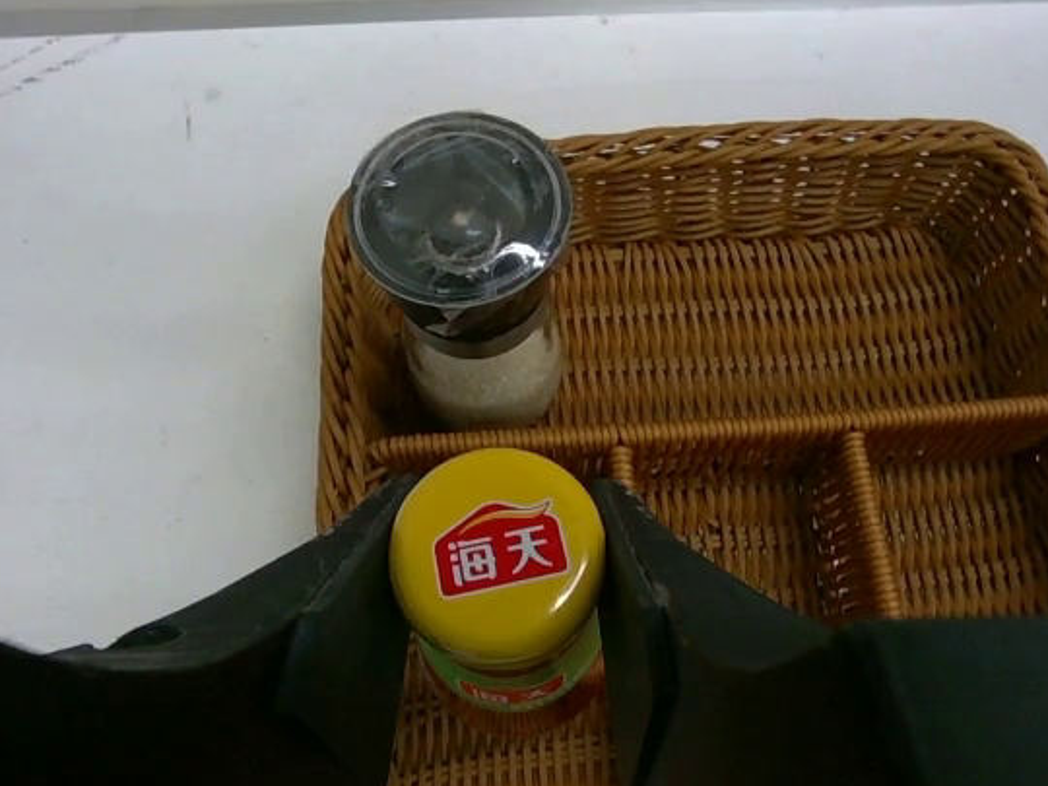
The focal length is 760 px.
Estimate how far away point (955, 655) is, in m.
0.032
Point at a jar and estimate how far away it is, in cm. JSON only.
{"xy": [458, 202], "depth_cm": 20.8}
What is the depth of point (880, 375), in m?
0.329
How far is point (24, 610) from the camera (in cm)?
31.1
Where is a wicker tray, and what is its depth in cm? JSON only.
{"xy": [851, 363], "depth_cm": 33.3}
